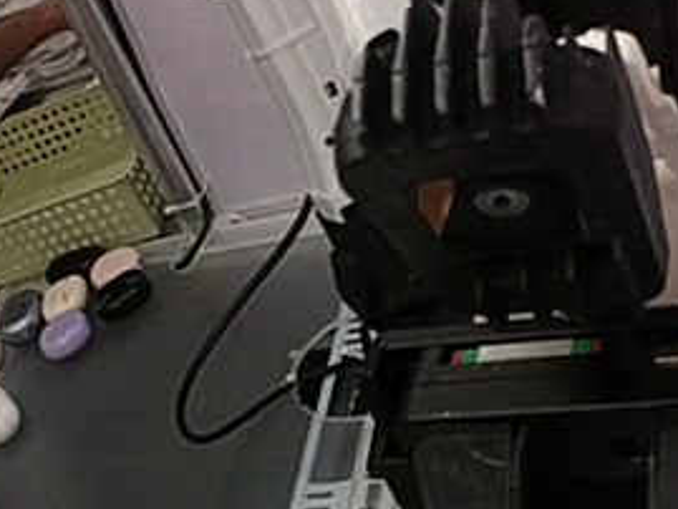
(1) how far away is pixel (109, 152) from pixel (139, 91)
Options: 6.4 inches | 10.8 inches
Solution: 10.8 inches
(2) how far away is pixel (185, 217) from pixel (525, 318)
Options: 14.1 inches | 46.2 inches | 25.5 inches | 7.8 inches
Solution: 25.5 inches
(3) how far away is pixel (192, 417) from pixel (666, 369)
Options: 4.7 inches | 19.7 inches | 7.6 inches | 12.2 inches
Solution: 19.7 inches
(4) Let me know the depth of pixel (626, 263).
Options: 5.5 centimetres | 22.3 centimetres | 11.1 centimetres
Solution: 11.1 centimetres
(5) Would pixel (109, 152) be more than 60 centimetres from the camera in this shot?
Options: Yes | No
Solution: Yes
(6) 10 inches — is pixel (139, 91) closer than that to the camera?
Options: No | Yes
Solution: No
